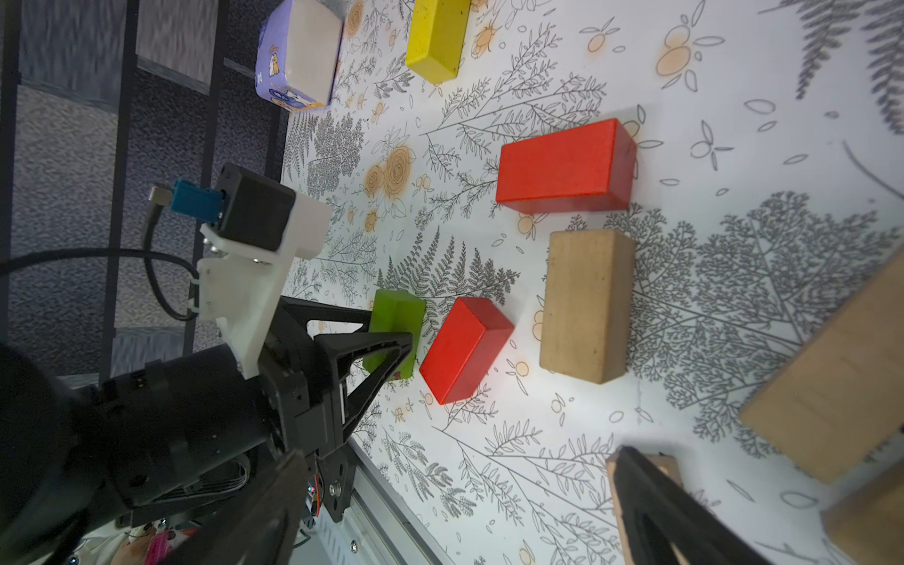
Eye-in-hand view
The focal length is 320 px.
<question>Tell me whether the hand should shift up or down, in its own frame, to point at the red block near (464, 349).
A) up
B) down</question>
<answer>B) down</answer>
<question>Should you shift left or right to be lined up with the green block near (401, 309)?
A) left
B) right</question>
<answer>A) left</answer>
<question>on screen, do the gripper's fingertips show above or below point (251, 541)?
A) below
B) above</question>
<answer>B) above</answer>
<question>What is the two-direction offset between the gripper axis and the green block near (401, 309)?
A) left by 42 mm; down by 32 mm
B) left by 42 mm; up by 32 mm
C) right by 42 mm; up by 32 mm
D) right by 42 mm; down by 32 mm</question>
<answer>A) left by 42 mm; down by 32 mm</answer>
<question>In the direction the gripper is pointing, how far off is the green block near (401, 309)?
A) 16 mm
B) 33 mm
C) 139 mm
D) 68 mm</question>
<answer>C) 139 mm</answer>
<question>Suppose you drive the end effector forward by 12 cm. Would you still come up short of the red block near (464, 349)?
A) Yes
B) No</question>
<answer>B) No</answer>
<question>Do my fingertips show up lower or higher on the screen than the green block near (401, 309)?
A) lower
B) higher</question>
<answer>A) lower</answer>
